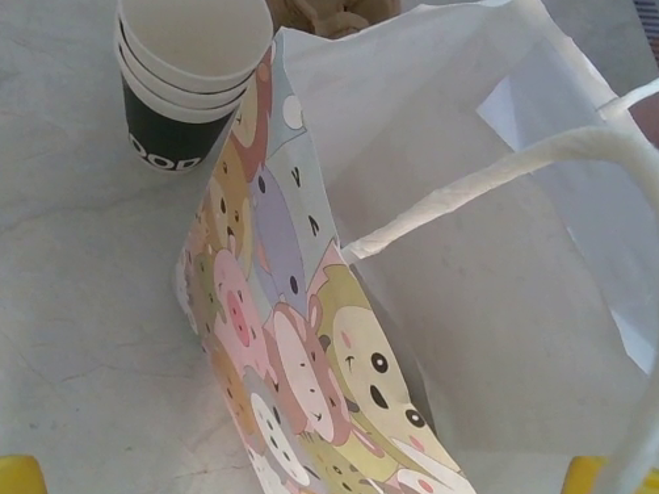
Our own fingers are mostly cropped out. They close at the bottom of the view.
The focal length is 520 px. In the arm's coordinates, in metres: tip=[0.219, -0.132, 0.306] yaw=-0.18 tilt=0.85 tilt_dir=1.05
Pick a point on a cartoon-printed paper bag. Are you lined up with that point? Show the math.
Cartoon-printed paper bag: at (352, 465)
Where the gripper would land, going straight down: (147, 473)
Error right in the picture: about 0.053 m
Error up in the picture: about 0.004 m
Picture right, in the arm's axes = (cos(yaw), sin(yaw)) = (cos(-0.18), sin(-0.18)) = (0.984, -0.179)
Picture up, in the arm's axes = (-sin(yaw), cos(yaw)) = (0.179, 0.984)
Move = error right * picture right + error up * picture up = 0.053 * (0.984, -0.179) + 0.004 * (0.179, 0.984) = (0.053, -0.006) m
Target = tip + move = (0.219, -0.132) + (0.053, -0.006) = (0.272, -0.138) m
Length of the move = sqrt(0.053^2 + (-0.006)^2) = 0.053 m
Lined up (within 0.02 m)? 0.053 >= 0.02, so no
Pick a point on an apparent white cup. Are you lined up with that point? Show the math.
Apparent white cup: at (197, 28)
Where the gripper would land, going straight down: (147, 473)
Error right in the picture: about -0.009 m (measured in the arm's xy plane; from this camera angle, the point appears right of the landing spot)
Error up in the picture: about 0.235 m
Picture right, in the arm's axes = (cos(yaw), sin(yaw)) = (cos(-0.18), sin(-0.18)) = (0.984, -0.179)
Picture up, in the arm's axes = (-sin(yaw), cos(yaw)) = (0.179, 0.984)
Move = error right * picture right + error up * picture up = -0.009 * (0.984, -0.179) + 0.235 * (0.179, 0.984) = (0.033, 0.233) m
Target = tip + move = (0.219, -0.132) + (0.033, 0.233) = (0.252, 0.101) m
Length of the move = sqrt(0.033^2 + 0.233^2) = 0.235 m
Lined up (within 0.02 m)? 0.235 >= 0.02, so no
